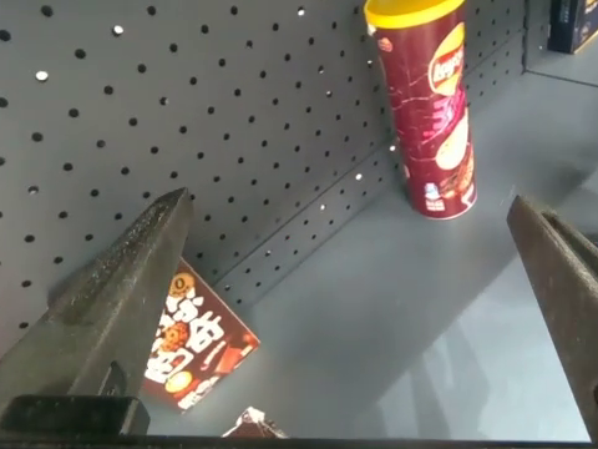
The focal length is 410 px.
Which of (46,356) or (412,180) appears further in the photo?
(412,180)

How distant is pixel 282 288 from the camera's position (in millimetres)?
406

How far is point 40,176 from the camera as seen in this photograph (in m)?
0.27

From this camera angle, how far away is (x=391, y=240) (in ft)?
1.33

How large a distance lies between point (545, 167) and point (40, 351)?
46.2 cm

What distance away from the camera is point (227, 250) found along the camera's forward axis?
14.52 inches

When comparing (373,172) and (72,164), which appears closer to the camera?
(72,164)

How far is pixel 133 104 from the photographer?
28.0cm

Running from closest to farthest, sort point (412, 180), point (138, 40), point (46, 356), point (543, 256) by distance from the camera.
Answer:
1. point (46, 356)
2. point (543, 256)
3. point (138, 40)
4. point (412, 180)

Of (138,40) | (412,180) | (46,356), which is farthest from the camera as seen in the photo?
(412,180)

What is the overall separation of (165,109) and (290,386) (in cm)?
23.7

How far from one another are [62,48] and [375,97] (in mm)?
265

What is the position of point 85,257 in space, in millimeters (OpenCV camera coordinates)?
(-158, 24, 304)

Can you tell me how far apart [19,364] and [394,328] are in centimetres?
30.6

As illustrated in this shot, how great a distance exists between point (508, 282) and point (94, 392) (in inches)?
13.43

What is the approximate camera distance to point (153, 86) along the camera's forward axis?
11.08 inches

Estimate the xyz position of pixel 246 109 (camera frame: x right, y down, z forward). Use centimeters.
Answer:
(-4.2, -9.2, 32.7)

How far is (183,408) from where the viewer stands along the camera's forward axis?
0.34 metres

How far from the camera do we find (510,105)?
1.619ft

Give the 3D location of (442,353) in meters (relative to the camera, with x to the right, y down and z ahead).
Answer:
(0.114, 0.101, 0.311)

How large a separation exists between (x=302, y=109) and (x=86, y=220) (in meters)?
0.19

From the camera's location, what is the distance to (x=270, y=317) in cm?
38.7

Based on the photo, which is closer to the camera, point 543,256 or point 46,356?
point 46,356
